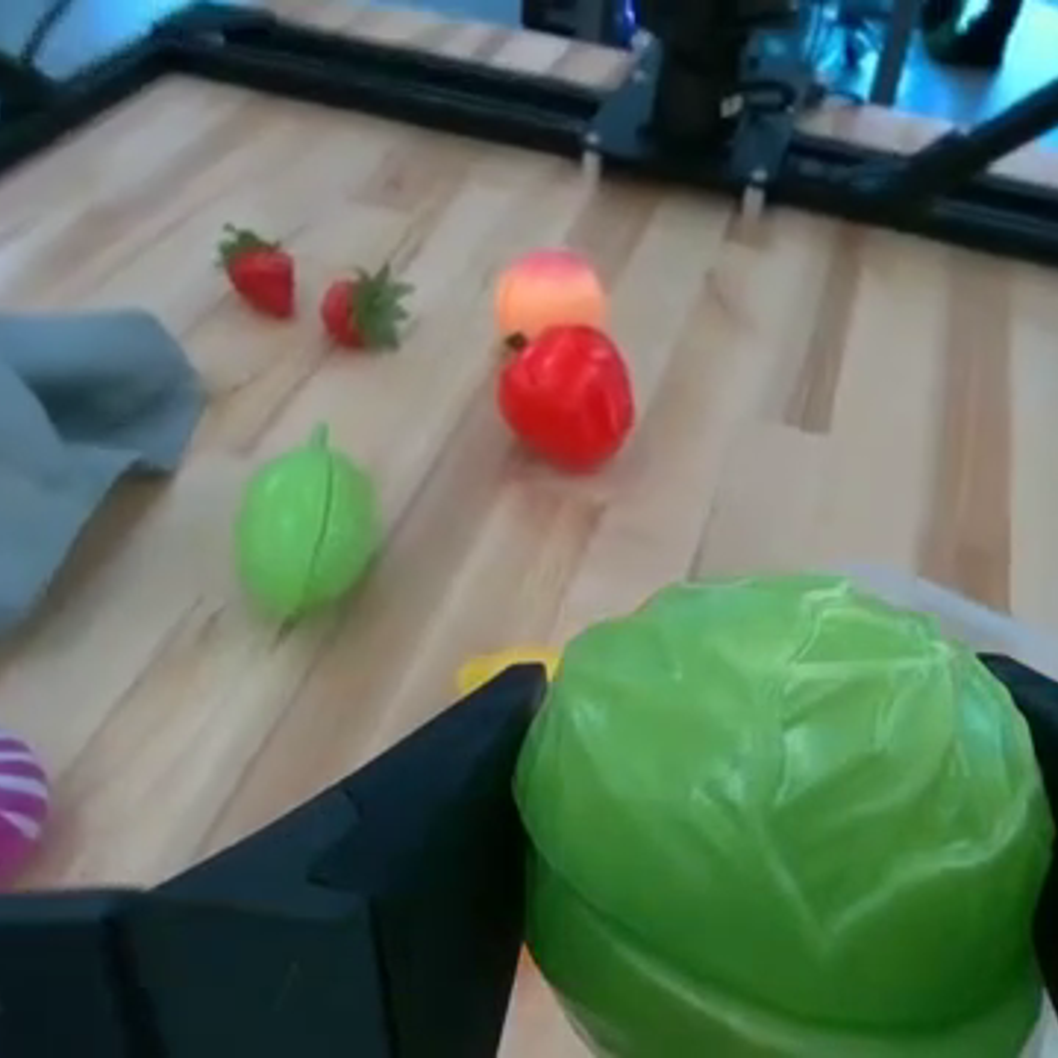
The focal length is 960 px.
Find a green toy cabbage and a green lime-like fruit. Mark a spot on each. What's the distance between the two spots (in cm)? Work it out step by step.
Green toy cabbage: pixel (783, 792), depth ≈ 7.0 cm
Green lime-like fruit: pixel (307, 527), depth ≈ 33.4 cm
Difference across the image ≈ 13.7 cm
Depth difference = 33.4 - 7.0 = 26.4 cm
Straight-line distance = √(difference across the image² + depth difference²) = √(13.7² + 26.4²) = 29.7 cm
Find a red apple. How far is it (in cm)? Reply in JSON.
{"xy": [571, 395], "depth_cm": 39.7}
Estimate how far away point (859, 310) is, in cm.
54.0
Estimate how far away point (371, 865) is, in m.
0.062
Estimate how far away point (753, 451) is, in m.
0.449
